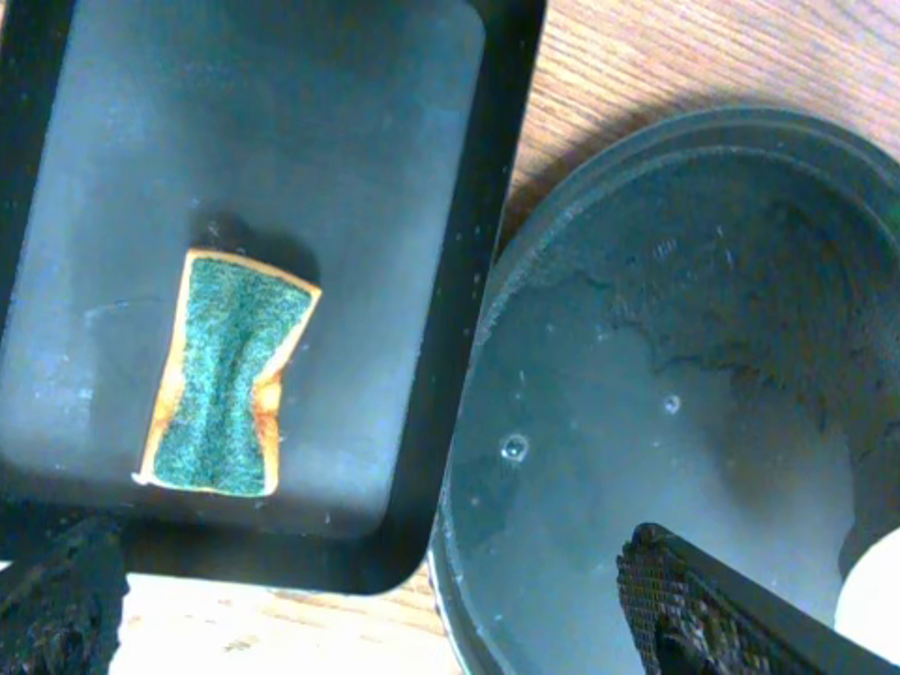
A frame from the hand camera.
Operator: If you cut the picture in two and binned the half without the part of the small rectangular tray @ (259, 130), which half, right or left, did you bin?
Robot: right
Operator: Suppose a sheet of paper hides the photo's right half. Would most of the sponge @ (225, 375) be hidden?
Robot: no
